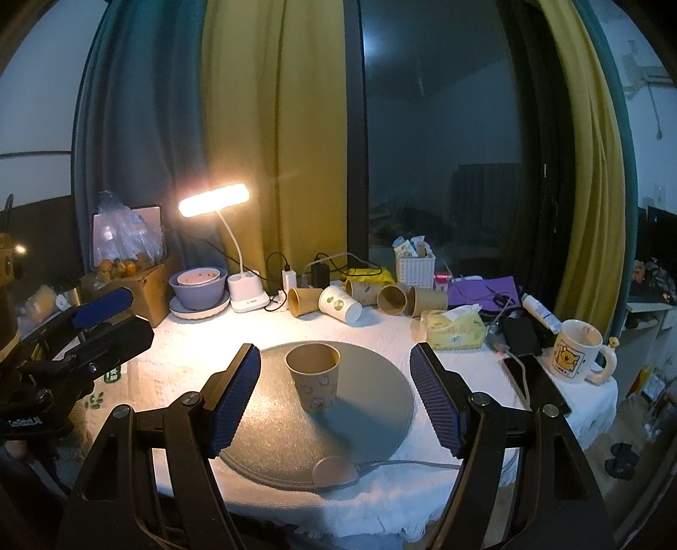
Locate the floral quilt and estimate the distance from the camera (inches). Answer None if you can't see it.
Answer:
None
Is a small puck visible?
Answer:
Yep.
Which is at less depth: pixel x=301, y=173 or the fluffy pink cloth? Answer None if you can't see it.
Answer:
None
